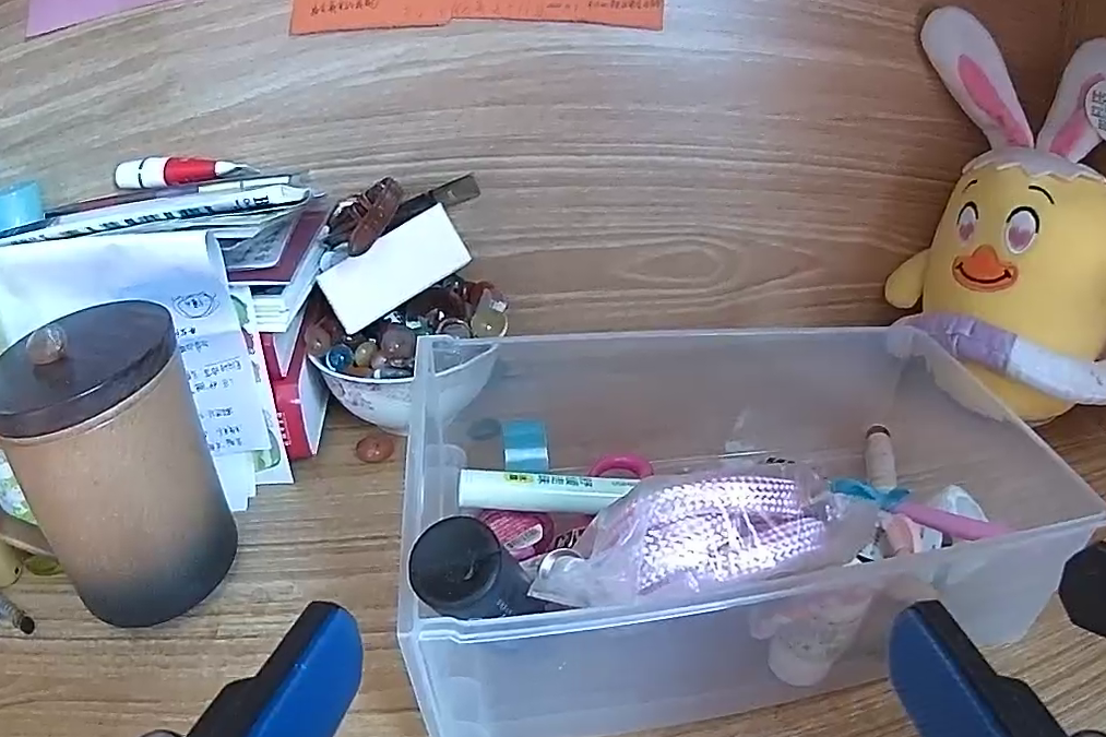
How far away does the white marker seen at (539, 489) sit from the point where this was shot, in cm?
27.4 cm

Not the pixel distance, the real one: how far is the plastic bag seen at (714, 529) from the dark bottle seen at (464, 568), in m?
0.064 m

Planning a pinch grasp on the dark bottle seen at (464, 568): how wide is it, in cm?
3.0 cm

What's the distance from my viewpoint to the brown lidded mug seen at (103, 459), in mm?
181 mm

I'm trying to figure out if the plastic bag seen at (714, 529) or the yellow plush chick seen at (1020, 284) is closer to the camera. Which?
The plastic bag

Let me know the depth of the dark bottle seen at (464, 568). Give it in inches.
6.4 in

